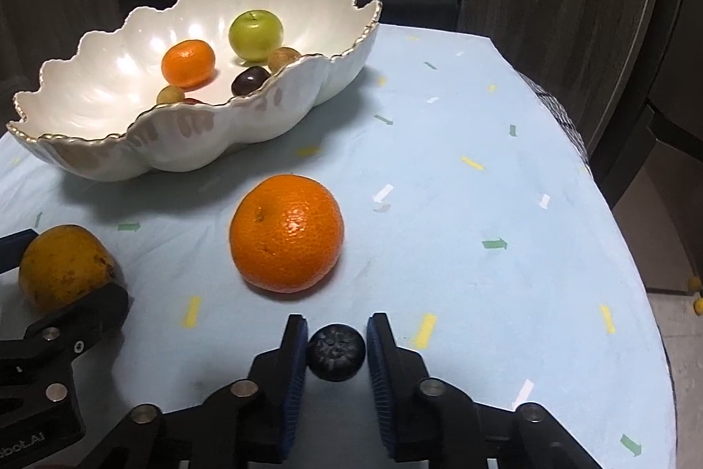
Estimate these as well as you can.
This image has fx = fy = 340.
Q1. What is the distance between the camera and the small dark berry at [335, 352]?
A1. around 0.113 meters

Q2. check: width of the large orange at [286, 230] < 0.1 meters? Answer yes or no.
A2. yes

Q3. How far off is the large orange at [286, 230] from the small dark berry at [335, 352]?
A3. around 0.046 meters

